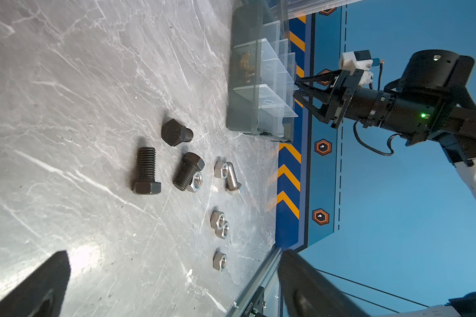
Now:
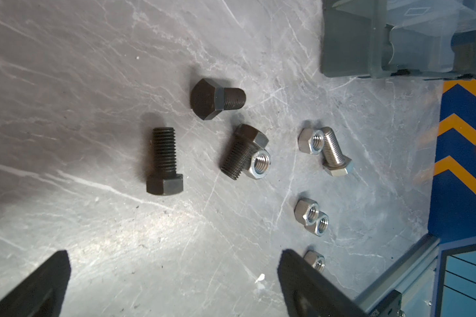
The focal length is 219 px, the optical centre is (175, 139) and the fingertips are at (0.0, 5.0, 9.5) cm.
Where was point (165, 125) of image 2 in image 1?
[147, 146]
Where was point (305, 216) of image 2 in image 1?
[217, 222]
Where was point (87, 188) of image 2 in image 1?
[92, 187]
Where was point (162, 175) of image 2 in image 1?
[147, 180]
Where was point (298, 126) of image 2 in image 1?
[214, 159]
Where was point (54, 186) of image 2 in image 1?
[71, 182]
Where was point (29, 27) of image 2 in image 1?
[77, 63]
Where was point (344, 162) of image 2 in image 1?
[237, 186]
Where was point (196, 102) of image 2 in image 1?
[167, 133]
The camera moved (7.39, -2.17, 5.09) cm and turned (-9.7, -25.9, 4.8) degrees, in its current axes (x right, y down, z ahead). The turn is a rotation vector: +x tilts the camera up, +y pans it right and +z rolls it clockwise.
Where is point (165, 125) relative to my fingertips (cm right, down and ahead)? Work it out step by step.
Match in image 1: (147, 146)
Lens distortion: small
Without the rotation = (147, 146) rotated by (9.7, 25.9, -4.8) degrees = (248, 106)
Parallax in x = 248 - 165 = 83 px
Pixels from centre = 248 - 175 = 73 px
Depth = (focal length * move right - pixels from centre * move ahead) / parallax = (219 * 7.39 - 73 * 5.09) / 83 = (1618.41 - 371.57) / 83 = 1246.84 / 83 = 15.0 cm
Right of the camera = (x - centre x) * depth / focal length = (165 - 175) * 15.0 / 219 = -0.7 cm
Down from the camera = (y - centre y) * depth / focal length = (125 - 139) * 15.0 / 219 = -1.0 cm
Offset = (right, down, depth) - fingertips = (-0.7, -1.0, 15.0) - (0.0, 5.0, 9.5) = (-0.7, -6.0, 5.5) cm
If I closed now, would that point be between the fingertips? no
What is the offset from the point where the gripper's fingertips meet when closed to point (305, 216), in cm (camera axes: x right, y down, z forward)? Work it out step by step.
Match in image 1: (217, 222)
Lens distortion: small
Without the rotation = (217, 222) rotated by (9.7, 25.9, -4.8) degrees = (340, 186)
Parallax in x = 340 - 305 = 35 px
Pixels from centre = 340 - 175 = 165 px
Depth = (focal length * move right - pixels from centre * move ahead) / parallax = (219 * 7.39 - 165 * 5.09) / 35 = (1618.41 - 839.85) / 35 = 778.56 / 35 = 22.2 cm
Right of the camera: about 13.2 cm
Down from the camera: about 7.4 cm
Offset = (right, down, depth) - fingertips = (13.2, 7.4, 22.2) - (0.0, 5.0, 9.5) = (13.2, 2.4, 12.7) cm
If I closed now, would that point be between the fingertips? no
